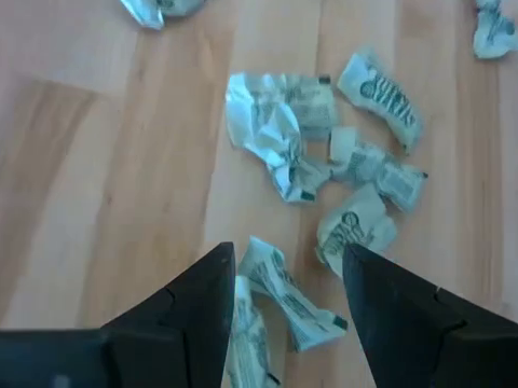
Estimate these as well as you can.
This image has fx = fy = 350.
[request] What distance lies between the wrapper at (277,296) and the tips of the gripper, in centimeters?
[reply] 4 cm.
